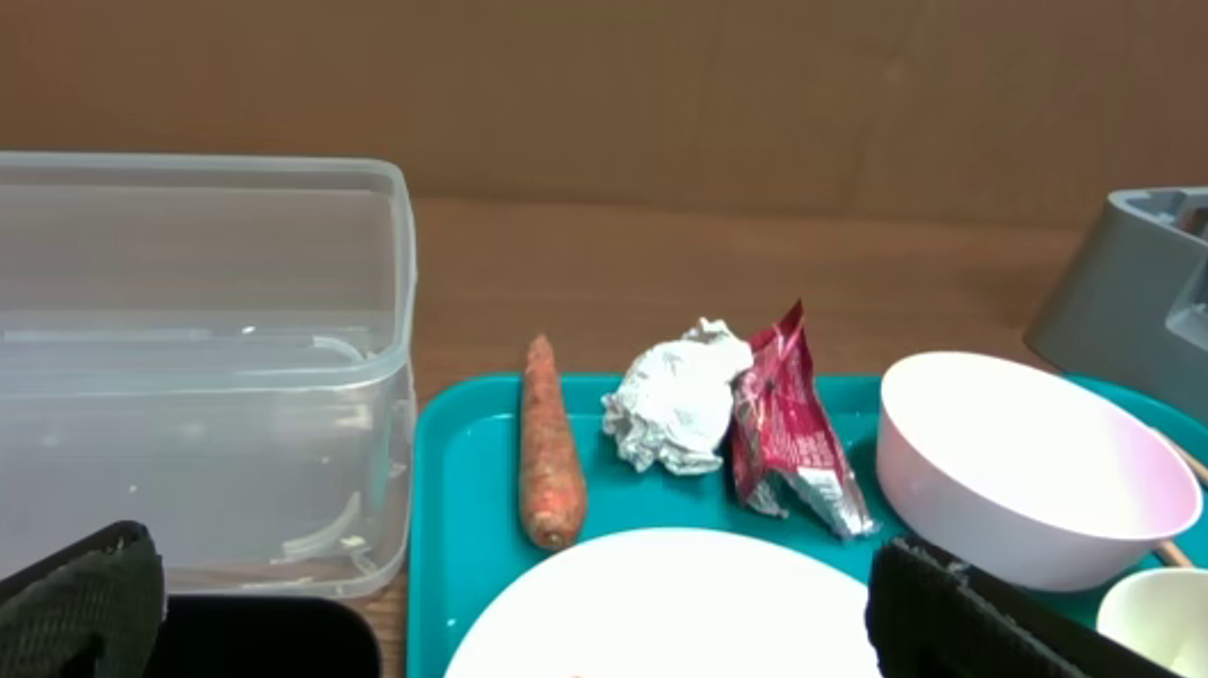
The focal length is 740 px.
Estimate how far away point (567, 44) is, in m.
0.56
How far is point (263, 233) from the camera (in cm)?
38.6
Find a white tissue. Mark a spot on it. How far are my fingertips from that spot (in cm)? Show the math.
Where the fingertips would meet: pixel (510, 564), depth: about 9.5 cm
White tissue: pixel (665, 421), depth: about 33.3 cm
Ahead = object depth - fingertip depth = 33.3 - 9.5 = 23.8 cm
Right of the fingertips: about 6.7 cm
Down from the fingertips: about 2.0 cm
Straight-line distance = sqrt(ahead^2 + right^2 + down^2) = sqrt(23.8^2 + 6.7^2 + 2.0^2) = 24.8 cm
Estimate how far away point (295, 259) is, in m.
0.40
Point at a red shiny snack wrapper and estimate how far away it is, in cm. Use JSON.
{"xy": [786, 448], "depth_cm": 33.7}
